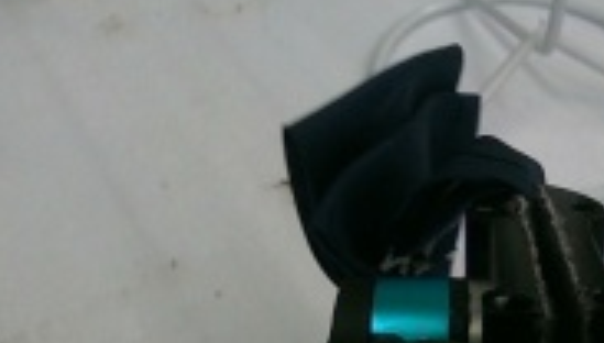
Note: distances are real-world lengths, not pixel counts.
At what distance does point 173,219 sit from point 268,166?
4.1 cm

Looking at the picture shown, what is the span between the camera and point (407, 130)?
14.7 cm

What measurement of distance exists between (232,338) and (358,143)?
110 mm

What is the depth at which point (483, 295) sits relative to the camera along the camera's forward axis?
8.3 centimetres

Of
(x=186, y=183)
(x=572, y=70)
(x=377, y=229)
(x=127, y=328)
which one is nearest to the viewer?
(x=377, y=229)

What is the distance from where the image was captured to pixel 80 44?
0.346 meters

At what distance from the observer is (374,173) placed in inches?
5.44

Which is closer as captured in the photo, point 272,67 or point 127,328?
point 127,328

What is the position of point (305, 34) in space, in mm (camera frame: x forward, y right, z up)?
(344, 3, 63)

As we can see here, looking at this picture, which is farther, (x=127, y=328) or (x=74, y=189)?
(x=74, y=189)

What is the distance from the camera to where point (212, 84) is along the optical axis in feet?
1.059

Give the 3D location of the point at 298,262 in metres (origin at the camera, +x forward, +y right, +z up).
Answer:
(0.255, 0.000, -0.032)

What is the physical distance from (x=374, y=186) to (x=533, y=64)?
210mm

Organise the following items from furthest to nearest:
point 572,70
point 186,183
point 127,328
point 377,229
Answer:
point 572,70 → point 186,183 → point 127,328 → point 377,229

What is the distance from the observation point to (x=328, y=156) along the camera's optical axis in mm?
145

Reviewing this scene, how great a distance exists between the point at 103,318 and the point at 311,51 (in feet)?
0.496

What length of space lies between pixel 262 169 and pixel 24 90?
0.109m

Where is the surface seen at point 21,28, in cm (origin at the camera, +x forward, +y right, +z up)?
(35.7, -12.1, 6.3)

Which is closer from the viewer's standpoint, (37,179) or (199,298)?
(199,298)

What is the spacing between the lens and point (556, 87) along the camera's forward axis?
1.013 feet

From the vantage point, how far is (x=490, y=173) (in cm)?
13.2

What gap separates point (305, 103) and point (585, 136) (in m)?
0.119

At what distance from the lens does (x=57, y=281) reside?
25.8cm
